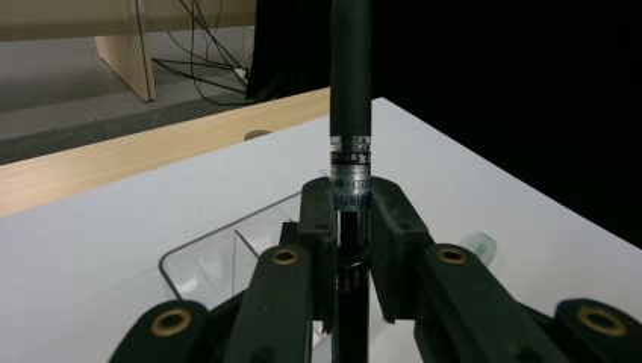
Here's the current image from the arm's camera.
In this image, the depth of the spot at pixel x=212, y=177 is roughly 34.8 centimeters.
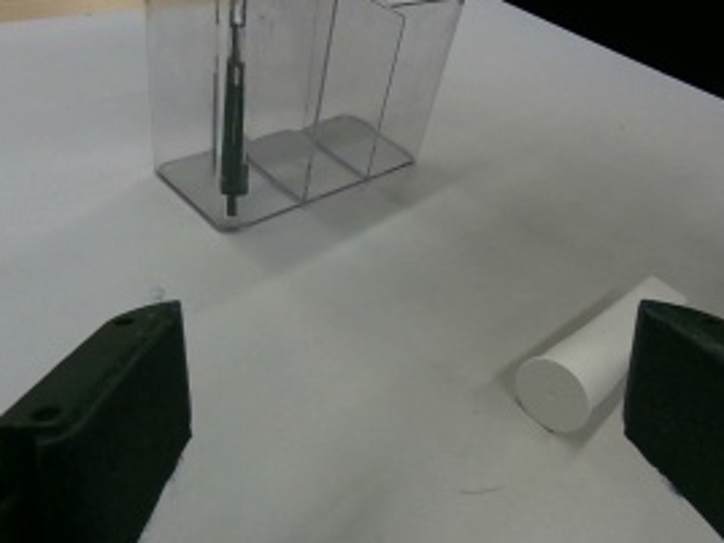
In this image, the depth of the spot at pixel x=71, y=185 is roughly 25.1 centimeters.
